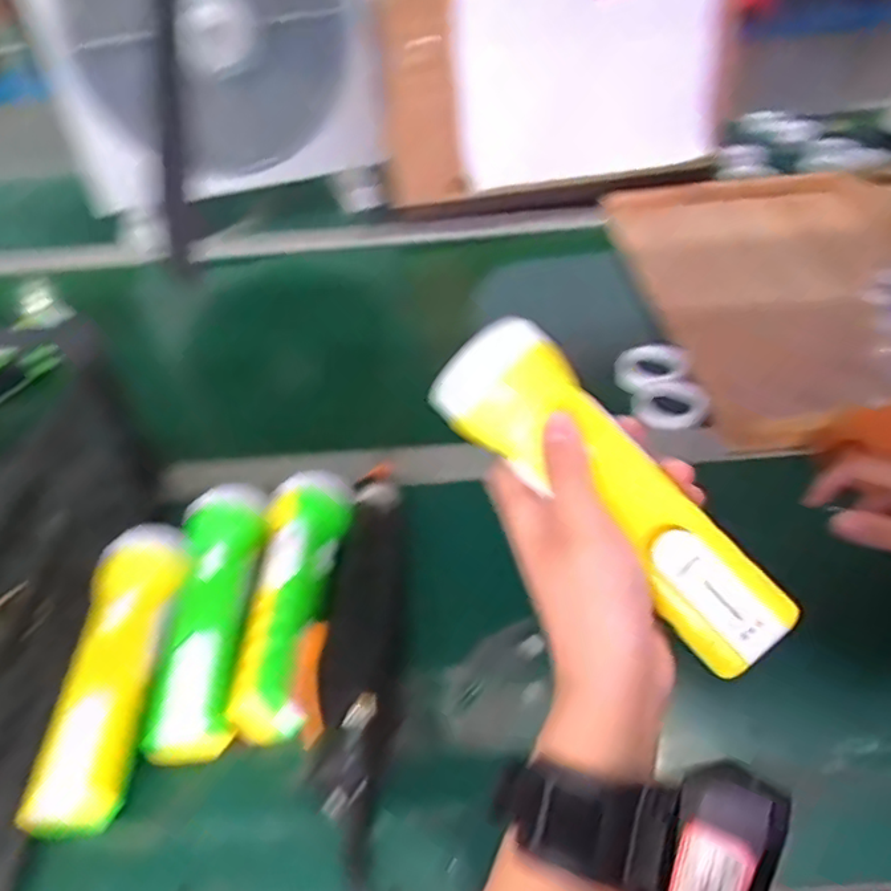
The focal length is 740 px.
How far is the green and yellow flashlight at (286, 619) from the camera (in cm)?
47.1
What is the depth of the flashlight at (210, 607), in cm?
46.8
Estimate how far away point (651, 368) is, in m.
0.686
